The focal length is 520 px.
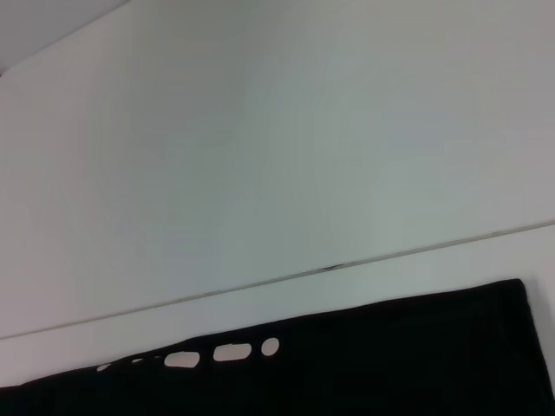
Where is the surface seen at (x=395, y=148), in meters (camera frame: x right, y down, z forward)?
(0.089, -0.048, 0.417)

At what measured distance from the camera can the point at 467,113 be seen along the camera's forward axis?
399 millimetres

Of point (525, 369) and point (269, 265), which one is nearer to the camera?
point (525, 369)

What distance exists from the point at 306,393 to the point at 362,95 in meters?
0.26

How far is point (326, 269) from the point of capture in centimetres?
38.7

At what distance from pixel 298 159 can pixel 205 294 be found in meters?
0.14

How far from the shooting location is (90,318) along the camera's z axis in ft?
1.62

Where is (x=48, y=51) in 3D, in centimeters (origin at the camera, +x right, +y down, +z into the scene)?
(-43.1, -29.0, 97.3)

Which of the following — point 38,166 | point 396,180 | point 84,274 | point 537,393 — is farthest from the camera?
point 38,166

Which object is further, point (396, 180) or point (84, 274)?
point (84, 274)

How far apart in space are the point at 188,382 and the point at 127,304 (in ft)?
0.40

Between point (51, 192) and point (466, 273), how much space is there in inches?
20.99

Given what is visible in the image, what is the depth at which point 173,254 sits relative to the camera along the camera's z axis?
48.5 cm

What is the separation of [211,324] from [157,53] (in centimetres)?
45.9

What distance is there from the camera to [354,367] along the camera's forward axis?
0.33m

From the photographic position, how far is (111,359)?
0.45 m

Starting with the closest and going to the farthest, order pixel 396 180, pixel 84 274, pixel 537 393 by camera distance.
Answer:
1. pixel 537 393
2. pixel 396 180
3. pixel 84 274

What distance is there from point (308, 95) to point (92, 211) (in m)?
0.28

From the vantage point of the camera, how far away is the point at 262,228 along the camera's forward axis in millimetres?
443

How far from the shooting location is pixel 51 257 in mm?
585

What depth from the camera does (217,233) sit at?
46.9cm

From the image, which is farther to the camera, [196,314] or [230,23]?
[230,23]

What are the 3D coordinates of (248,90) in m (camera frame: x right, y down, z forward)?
(-0.038, -0.128, 0.567)
